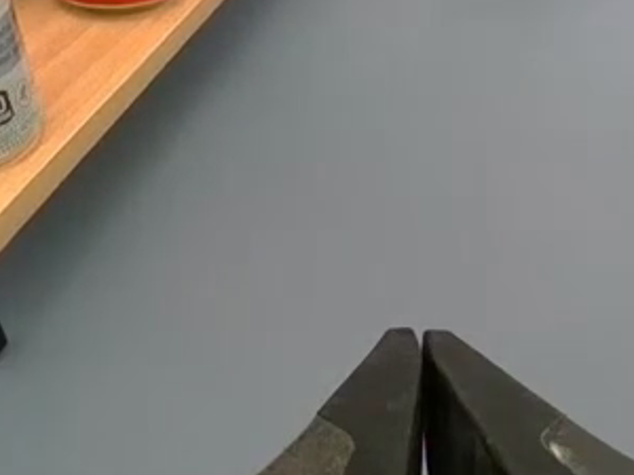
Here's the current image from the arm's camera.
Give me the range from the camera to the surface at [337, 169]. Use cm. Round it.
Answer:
32 centimeters from the camera.
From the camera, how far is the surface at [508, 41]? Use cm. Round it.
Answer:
The depth is 43 centimeters.
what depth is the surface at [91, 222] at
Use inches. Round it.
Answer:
It's roughly 11 inches from the lens.
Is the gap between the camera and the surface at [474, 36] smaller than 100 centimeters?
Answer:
yes
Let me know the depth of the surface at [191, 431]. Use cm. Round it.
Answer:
Roughly 22 centimeters from the viewpoint.
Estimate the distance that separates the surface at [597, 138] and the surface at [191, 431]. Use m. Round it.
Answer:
Just about 0.25 meters.
